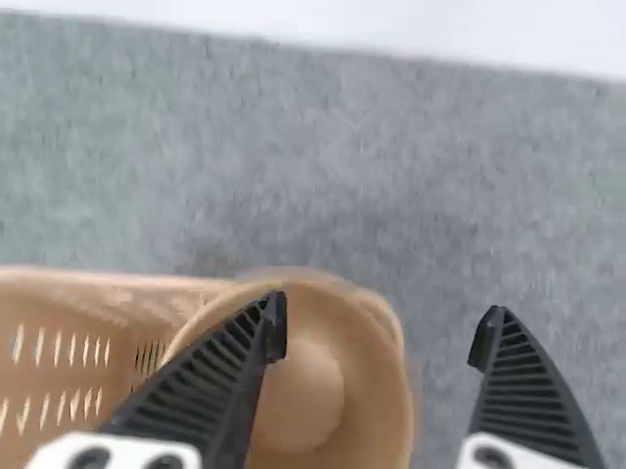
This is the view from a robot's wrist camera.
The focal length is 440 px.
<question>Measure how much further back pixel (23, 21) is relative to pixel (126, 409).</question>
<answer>10.5 inches</answer>
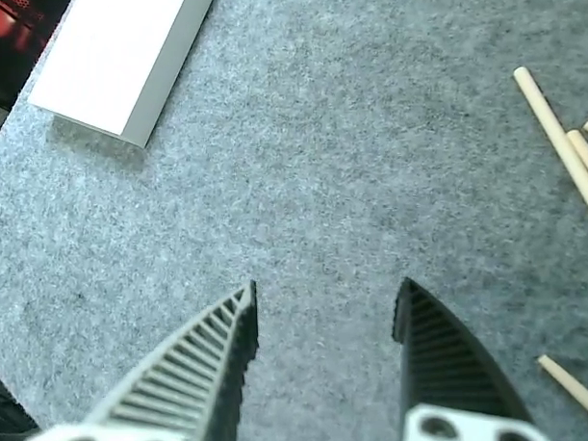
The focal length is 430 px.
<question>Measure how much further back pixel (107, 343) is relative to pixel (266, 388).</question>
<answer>1.7 inches</answer>
